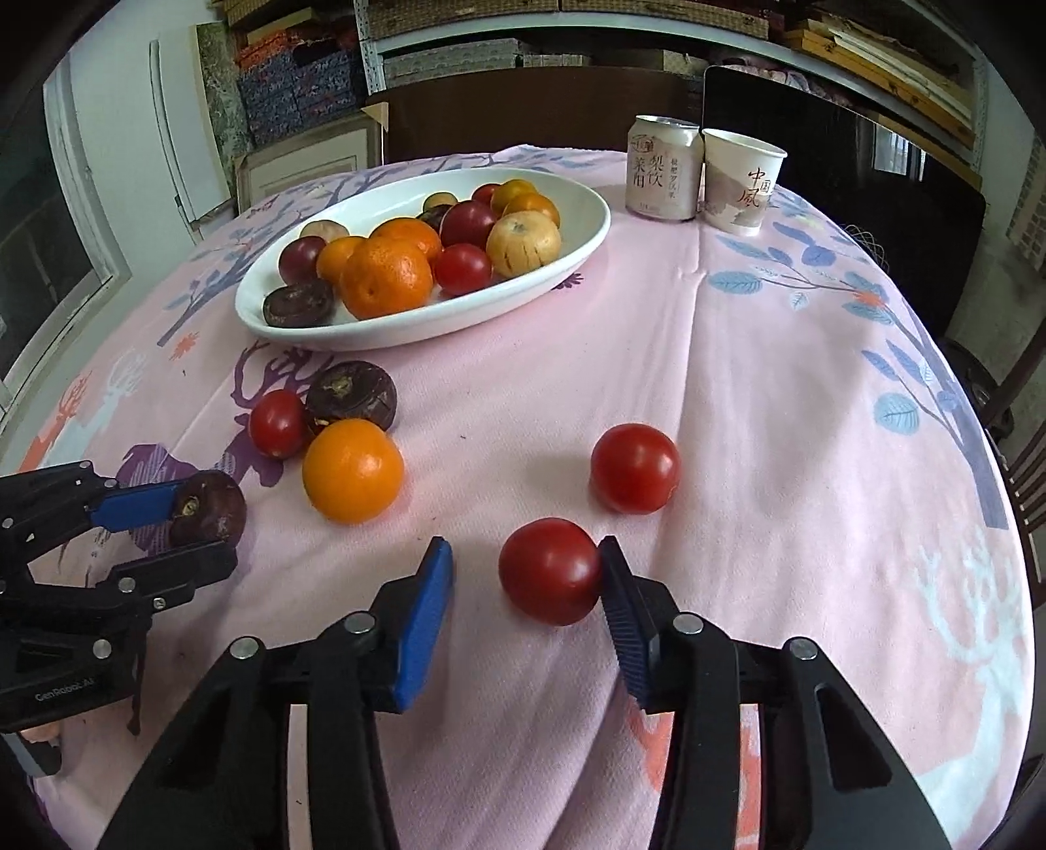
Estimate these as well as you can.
Roughly how far is the paper cup @ 742,167 from the dark fruit @ 208,500 in the actual scene?
(1) 38.4 centimeters (2) 18.2 centimeters
-> 1
Does the red tomato @ 550,571 have a width larger than 6 centimeters?
(1) Yes (2) No
-> 2
Farther one, the paper cup or the dark fruit @ 208,500?
(1) the paper cup (2) the dark fruit
-> 1
